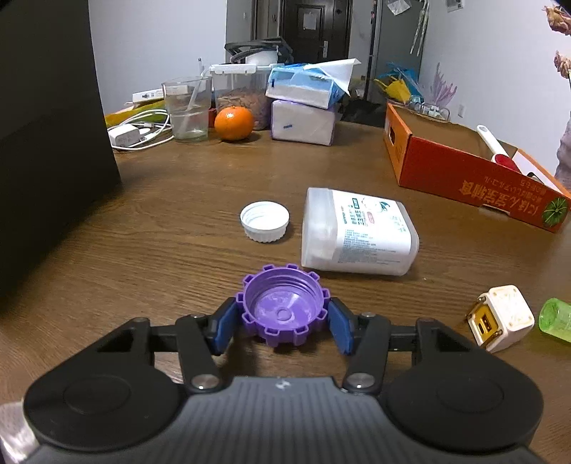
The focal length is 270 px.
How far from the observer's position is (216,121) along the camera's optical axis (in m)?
0.387

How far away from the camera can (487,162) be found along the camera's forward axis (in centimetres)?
25.2

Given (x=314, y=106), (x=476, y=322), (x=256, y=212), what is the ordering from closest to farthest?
1. (x=476, y=322)
2. (x=256, y=212)
3. (x=314, y=106)

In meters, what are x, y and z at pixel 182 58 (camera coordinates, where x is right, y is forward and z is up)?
(-1.032, 2.099, 1.811)

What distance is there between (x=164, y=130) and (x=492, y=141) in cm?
63.2

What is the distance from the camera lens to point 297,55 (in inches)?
146.40

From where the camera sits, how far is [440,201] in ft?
0.973

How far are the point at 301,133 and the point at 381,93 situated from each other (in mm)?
2608

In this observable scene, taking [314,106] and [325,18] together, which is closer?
[314,106]

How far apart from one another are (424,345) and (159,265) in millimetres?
192

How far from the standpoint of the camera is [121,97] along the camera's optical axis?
2.397 meters

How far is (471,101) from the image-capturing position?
1.252 meters

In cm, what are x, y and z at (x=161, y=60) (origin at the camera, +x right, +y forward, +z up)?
(-128.8, 211.2, 184.9)

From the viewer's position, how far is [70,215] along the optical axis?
0.232m

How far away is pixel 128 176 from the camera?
31.6 cm

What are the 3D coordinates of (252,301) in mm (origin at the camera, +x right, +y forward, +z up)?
(-19, 153, -37)

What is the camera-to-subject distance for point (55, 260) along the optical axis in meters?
0.190

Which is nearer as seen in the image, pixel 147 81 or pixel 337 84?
pixel 337 84

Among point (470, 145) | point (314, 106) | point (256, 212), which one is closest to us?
point (256, 212)

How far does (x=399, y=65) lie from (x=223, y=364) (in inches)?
121.95

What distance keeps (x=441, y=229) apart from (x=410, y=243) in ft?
0.367
